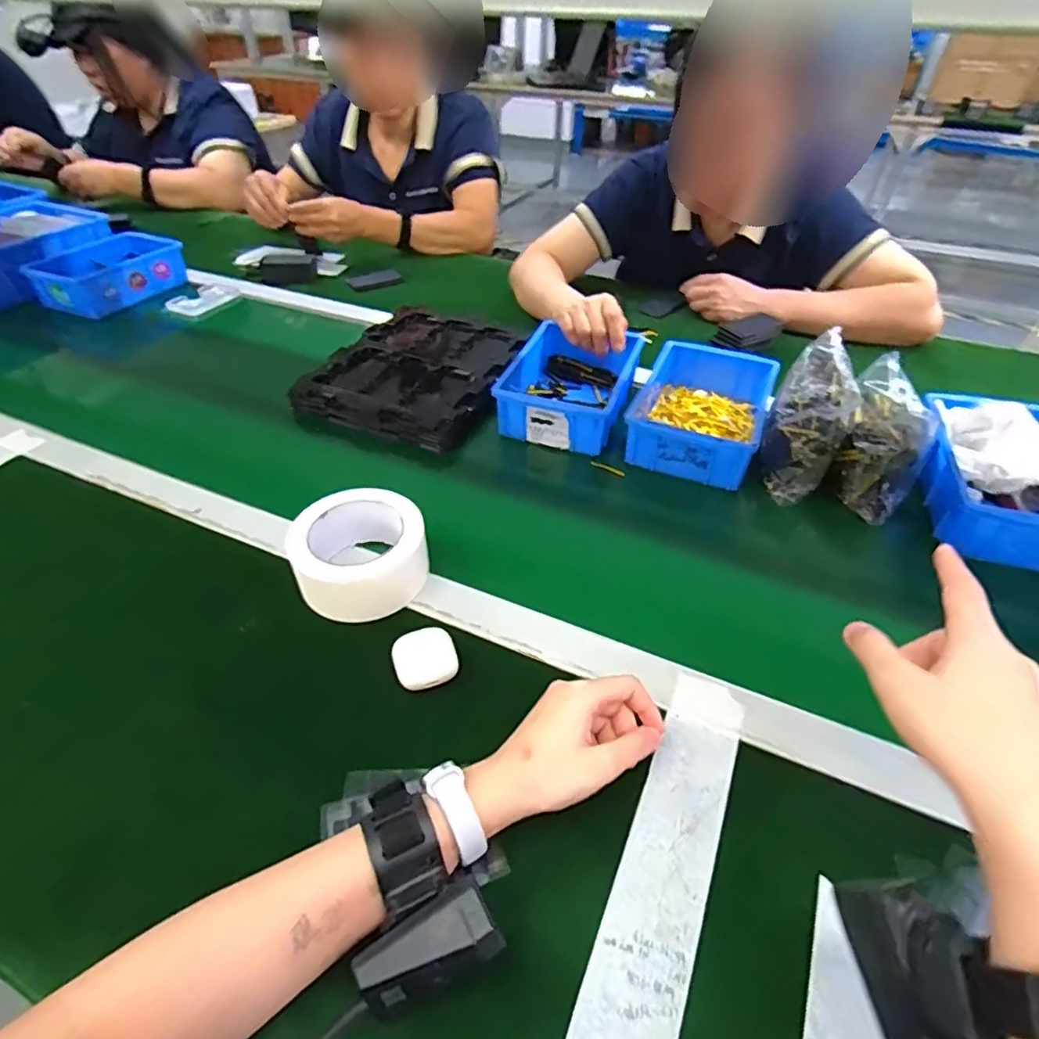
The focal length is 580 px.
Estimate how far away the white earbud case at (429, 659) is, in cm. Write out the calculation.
Endpoints: (393, 669), (456, 648)
True span ≈ 5.1 cm
Span in pixels = √((456 - 393)² + (669 - 648)²) = 66 px
Depth = focal length × true span / span in pixels = 580 × 5.1 / 66 = 44.8 cm
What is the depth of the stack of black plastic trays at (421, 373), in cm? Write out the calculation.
Endpoints: (301, 376), (479, 425)
True span ≈ 24.4 cm
Span in pixels = √((479 - 301)² + (425 - 376)²) = 185 px
Depth = focal length × true span / span in pixels = 580 × 24.4 / 185 = 76.5 cm
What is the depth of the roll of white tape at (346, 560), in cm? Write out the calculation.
Endpoints: (285, 555), (428, 555)
True span ≈ 12.3 cm
Span in pixels = 428 - 285 = 143 px
Depth = focal length × true span / span in pixels = 580 × 12.3 / 143 = 49.9 cm
